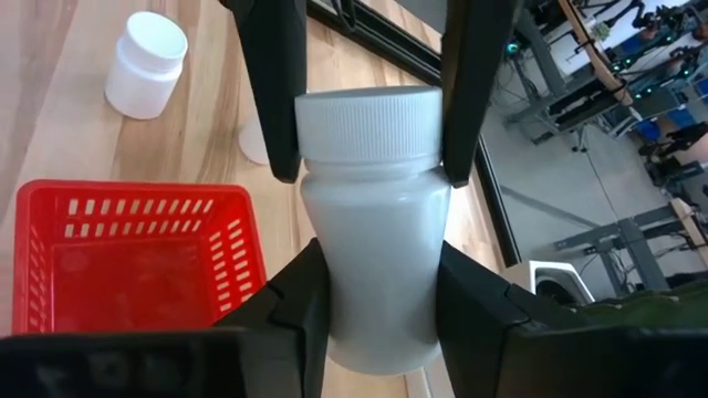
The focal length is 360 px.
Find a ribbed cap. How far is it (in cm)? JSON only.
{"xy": [377, 123], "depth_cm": 7.0}
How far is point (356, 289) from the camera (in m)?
0.084
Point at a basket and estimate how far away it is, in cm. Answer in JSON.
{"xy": [138, 259], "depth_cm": 22.8}
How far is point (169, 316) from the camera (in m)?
0.227
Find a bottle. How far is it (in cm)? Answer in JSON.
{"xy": [374, 189], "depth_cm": 7.4}
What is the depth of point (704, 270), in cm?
237.4
